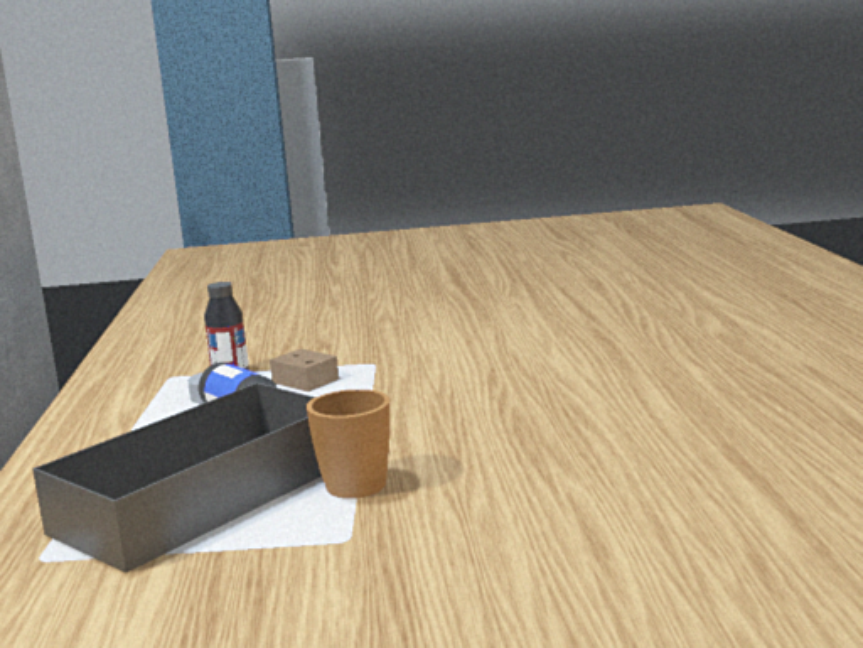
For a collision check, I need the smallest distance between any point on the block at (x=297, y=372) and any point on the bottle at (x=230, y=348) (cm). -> 4.3
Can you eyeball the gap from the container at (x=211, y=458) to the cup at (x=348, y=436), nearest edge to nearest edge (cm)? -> 0.7
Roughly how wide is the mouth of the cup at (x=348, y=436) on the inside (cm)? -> 6.7
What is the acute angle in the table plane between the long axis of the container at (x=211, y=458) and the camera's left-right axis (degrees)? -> 50
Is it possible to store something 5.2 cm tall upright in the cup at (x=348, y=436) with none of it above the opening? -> Yep.
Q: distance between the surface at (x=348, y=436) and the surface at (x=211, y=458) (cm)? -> 19.8
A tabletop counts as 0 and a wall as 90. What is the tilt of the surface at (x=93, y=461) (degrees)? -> 90
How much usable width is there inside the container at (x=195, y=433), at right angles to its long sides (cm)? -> 12.0
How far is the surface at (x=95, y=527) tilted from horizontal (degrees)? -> 90
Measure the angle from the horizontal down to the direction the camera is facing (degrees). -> 16
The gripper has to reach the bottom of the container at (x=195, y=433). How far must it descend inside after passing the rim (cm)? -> 6.1
